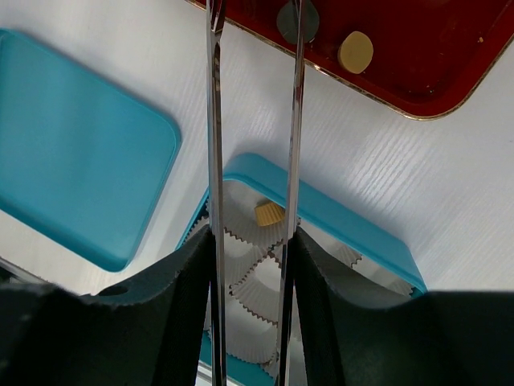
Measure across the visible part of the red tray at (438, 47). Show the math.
Actual size ≈ 11.8 cm
Edge pixels: (306, 59), (496, 59)
Size in the image = 496 − 306 = 190 px
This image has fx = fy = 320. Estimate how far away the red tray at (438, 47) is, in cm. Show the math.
Depth = focal length × actual size ÷ size in the image = 320 × 11.8 ÷ 190 = 19.9 cm
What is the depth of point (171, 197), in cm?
29.9
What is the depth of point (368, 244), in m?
0.229
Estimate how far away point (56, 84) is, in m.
0.277
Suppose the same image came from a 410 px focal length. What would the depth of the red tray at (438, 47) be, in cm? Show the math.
Depth = focal length × actual size ÷ size in the image = 410 × 11.8 ÷ 190 = 25.5 cm
